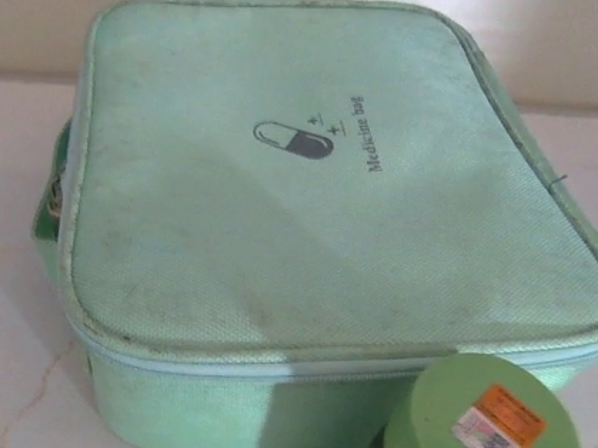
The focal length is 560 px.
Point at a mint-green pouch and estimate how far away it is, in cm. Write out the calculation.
Location: (307, 201)
Edge pixels: (34, 226), (591, 226)
Size in the image = 591 − 34 = 557 px
True size ≈ 24.0 cm
Depth = focal length × true size ÷ size in the image = 560 × 24.0 ÷ 557 = 24.1 cm
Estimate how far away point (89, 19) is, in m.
0.416
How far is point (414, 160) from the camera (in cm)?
25.2
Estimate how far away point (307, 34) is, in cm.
31.0
